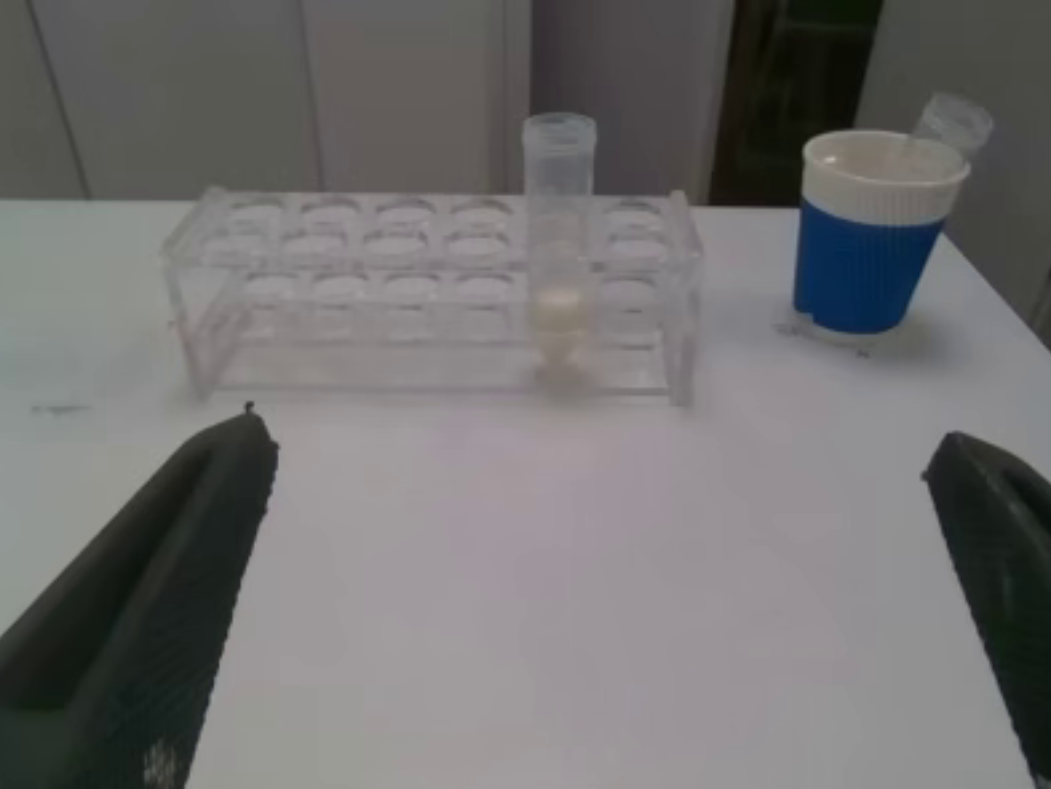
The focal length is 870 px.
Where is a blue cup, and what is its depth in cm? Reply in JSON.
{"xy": [883, 177], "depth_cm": 43.4}
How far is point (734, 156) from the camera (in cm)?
261.2
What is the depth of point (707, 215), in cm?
59.3
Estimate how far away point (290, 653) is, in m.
0.298
